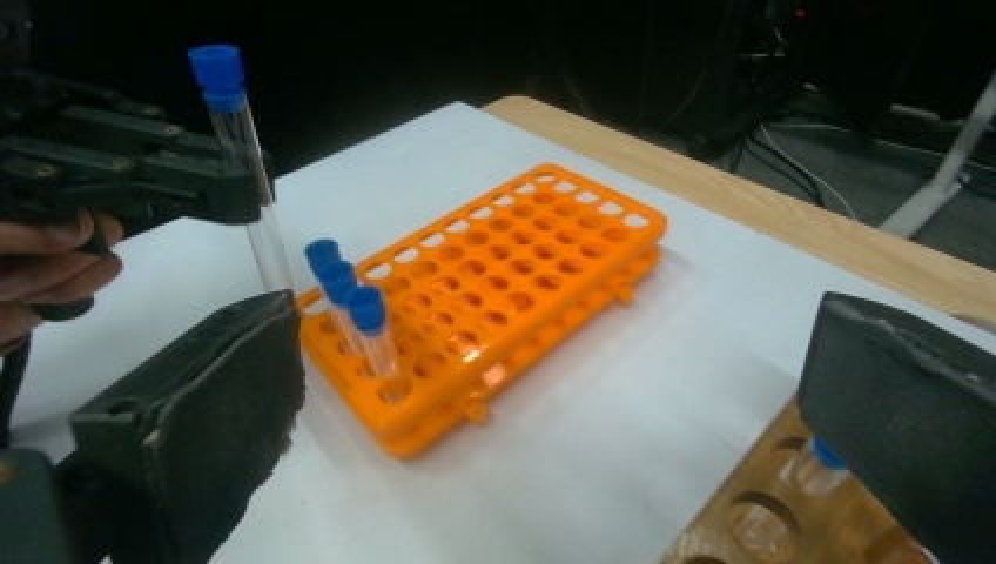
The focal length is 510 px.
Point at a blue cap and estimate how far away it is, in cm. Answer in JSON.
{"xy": [219, 76], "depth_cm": 17.9}
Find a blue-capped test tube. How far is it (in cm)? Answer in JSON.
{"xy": [334, 271], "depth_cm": 23.5}
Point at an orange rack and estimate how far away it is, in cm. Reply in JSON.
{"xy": [506, 273], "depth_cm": 32.5}
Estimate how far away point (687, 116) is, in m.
1.561
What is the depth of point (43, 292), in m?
0.234
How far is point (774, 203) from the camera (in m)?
0.471
